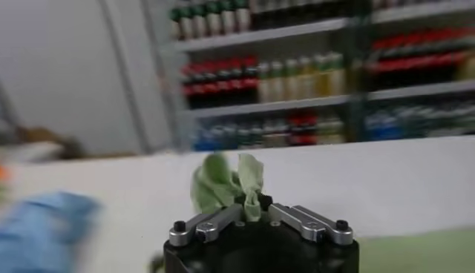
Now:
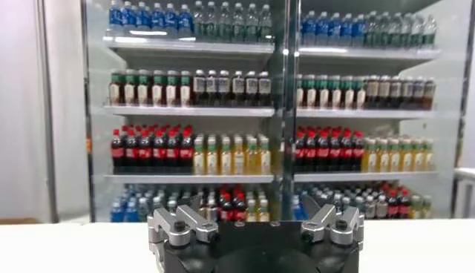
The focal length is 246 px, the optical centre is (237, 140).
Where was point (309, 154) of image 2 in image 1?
[388, 67]
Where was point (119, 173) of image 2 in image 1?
[193, 108]
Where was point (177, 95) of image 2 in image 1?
[236, 20]
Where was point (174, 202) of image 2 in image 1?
[246, 130]
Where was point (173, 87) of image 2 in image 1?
[229, 13]
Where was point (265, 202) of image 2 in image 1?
[337, 124]
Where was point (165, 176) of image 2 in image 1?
[234, 107]
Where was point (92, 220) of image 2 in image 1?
[179, 151]
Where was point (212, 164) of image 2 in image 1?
[279, 90]
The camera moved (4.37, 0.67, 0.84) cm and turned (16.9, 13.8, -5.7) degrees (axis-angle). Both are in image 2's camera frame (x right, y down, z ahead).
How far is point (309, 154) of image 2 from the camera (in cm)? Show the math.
In image 1: (388, 67)
Lens distortion: small
Without the rotation = (388, 67) rotated by (-16.9, -13.8, 5.7) degrees = (314, 156)
Disparity in x = 314 − 309 = 5 px, too small to triangulate
Depth ≈ 137.5 cm
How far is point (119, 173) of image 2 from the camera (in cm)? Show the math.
In image 1: (193, 108)
Lens distortion: small
Without the rotation = (193, 108) rotated by (-16.9, -13.8, 5.7) degrees = (127, 174)
Disparity in x = 127 − 119 = 8 px, too small to triangulate
Depth ≈ 128.8 cm
